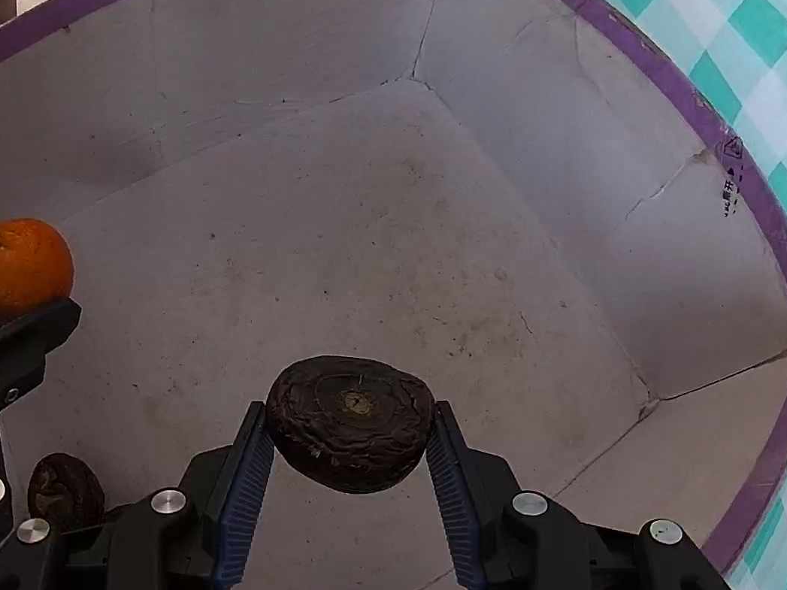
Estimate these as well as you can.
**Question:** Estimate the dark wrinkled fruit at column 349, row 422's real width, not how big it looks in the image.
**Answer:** 3.9 centimetres

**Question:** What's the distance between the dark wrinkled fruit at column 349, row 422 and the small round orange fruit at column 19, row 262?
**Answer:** 10.3 centimetres

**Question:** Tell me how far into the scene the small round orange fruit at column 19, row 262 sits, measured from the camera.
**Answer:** 10.8 centimetres

